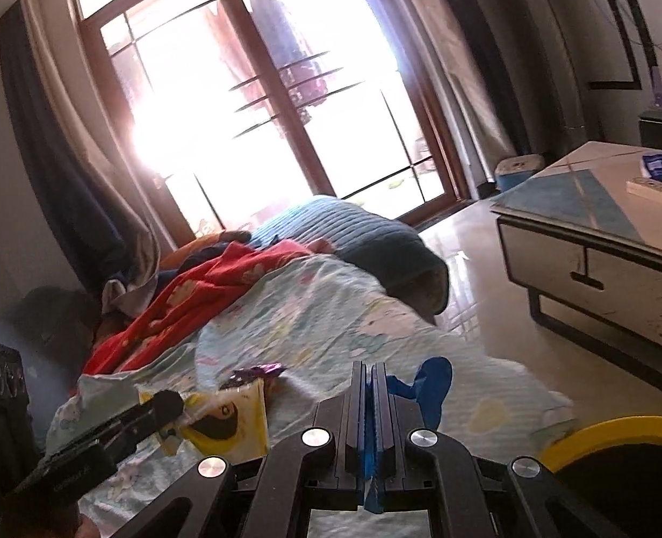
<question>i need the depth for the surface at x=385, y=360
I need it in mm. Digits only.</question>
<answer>332</answer>
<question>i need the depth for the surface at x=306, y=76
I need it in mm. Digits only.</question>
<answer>1673</answer>
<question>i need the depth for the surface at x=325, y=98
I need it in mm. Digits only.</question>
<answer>1745</answer>
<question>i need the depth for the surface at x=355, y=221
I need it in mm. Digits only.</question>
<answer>1058</answer>
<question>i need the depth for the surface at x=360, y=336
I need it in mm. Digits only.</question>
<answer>388</answer>
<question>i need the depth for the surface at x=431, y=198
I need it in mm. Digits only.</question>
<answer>2108</answer>
